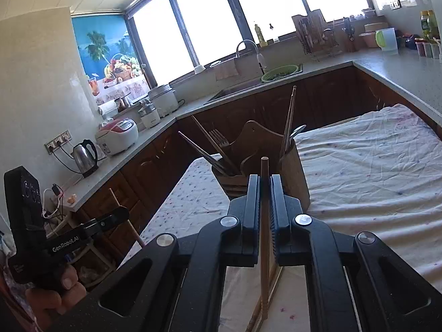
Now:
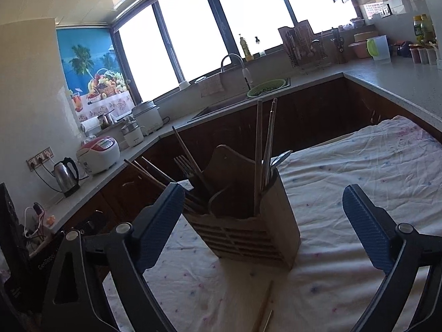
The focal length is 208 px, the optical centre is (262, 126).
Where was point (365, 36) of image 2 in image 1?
[374, 27]
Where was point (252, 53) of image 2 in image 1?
[266, 39]
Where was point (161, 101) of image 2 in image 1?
[176, 85]
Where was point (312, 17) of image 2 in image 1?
[325, 5]
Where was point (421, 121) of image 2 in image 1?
[418, 110]
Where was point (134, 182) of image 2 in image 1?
[152, 161]
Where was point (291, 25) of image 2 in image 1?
[304, 14]
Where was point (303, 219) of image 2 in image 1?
[312, 185]
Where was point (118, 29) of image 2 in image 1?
[133, 15]
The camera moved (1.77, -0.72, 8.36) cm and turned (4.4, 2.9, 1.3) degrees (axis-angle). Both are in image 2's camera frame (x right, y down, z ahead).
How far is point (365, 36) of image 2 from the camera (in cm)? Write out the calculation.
Same point in image 1: (374, 27)
Lens distortion: too large to triangulate
Depth ≈ 137.4 cm
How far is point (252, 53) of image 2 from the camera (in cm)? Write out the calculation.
Same point in image 1: (266, 39)
Lens distortion: too large to triangulate
Depth ≈ 179.7 cm
